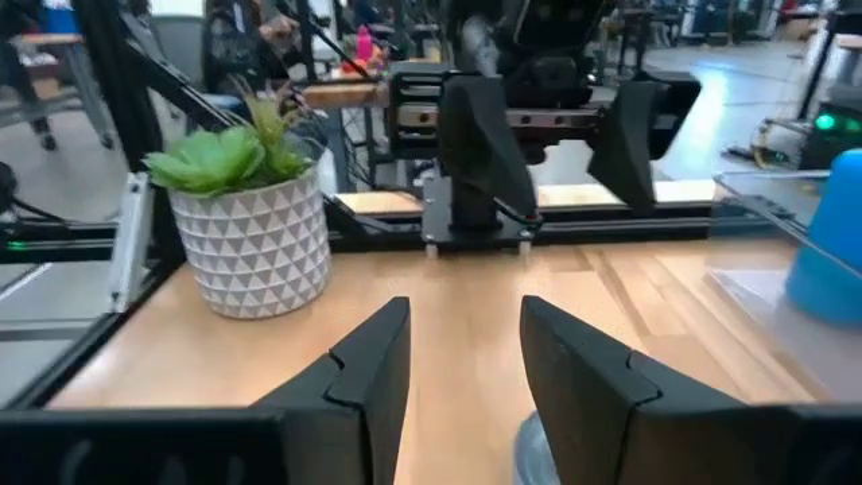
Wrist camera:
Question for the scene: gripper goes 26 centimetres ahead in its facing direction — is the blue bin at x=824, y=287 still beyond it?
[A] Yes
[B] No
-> [B]
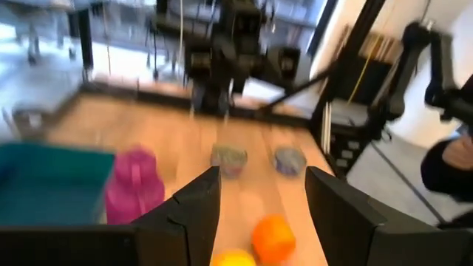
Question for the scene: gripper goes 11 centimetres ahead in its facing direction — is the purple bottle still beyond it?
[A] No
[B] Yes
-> [B]
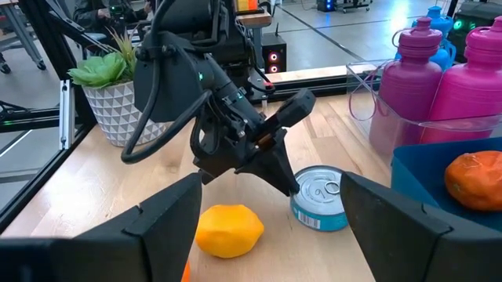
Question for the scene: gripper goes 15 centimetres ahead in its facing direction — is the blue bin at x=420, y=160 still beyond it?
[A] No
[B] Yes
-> [B]
